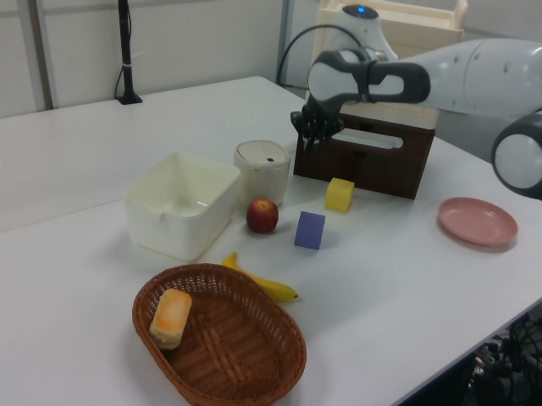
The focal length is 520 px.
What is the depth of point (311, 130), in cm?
115.9
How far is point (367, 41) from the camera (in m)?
0.939
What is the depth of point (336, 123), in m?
1.160
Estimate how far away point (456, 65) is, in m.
0.736
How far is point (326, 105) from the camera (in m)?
0.929
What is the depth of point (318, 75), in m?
0.901
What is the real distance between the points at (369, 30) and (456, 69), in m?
0.249
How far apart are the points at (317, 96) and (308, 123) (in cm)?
22.8
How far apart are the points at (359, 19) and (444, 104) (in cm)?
26.3
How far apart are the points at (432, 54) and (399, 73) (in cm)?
5.3
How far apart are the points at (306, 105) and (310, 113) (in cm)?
2.0
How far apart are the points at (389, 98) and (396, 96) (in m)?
0.014
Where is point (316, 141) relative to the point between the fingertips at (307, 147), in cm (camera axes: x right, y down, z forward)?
1.8, -1.1, -2.4
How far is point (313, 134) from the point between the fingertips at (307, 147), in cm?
4.0
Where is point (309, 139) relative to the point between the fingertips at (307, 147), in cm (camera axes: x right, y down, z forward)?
0.1, -1.5, -3.8
